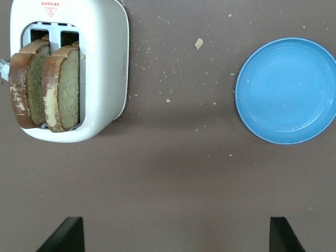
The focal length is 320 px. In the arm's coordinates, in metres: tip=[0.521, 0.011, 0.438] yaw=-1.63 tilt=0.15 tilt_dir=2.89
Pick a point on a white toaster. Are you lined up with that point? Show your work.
White toaster: at (101, 59)
Spot straight below the gripper: (198, 81)
Gap right in the image ≈ -0.127 m
Gap up in the image ≈ 0.059 m
Image right, in the arm's axes = (cos(yaw), sin(yaw)) = (cos(-1.63), sin(-1.63)) = (-0.059, -0.998)
Image up, in the arm's axes = (-sin(yaw), cos(yaw)) = (0.998, -0.059)
Move = gap right × image right + gap up × image up = -0.127 × (-0.059, -0.998) + 0.059 × (0.998, -0.059) = (0.066, 0.123) m
Target = tip + move = (0.521, 0.011) + (0.066, 0.123) = (0.587, 0.134) m
Distance to move = √(0.066² + 0.123²) = 0.140 m
Lined up (within 0.02 m)? 0.140 ≥ 0.02, so no
